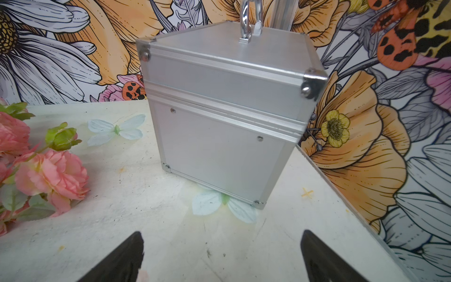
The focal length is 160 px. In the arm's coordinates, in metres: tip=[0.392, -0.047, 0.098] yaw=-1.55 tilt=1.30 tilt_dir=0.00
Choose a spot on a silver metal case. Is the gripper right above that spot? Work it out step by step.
Silver metal case: pixel (232, 94)
Spot straight below the gripper: (216, 276)
Gap right in the image: about 0.005 m
Gap up in the image: about 0.090 m
Image right, in the arm's axes = (cos(yaw), sin(yaw)) = (cos(-1.55), sin(-1.55)) = (0.021, -1.000)
Image up, in the arm's axes = (-sin(yaw), cos(yaw)) = (1.000, 0.021)
Move = gap right * image right + gap up * image up = 0.005 * (0.021, -1.000) + 0.090 * (1.000, 0.021) = (0.090, -0.003) m
New position = tip + move = (0.392, -0.047) + (0.090, -0.003) = (0.482, -0.050) m
Distance to move = sqrt(0.090^2 + (-0.003)^2) = 0.090 m
Lined up (within 0.02 m)? 0.090 >= 0.02, so no
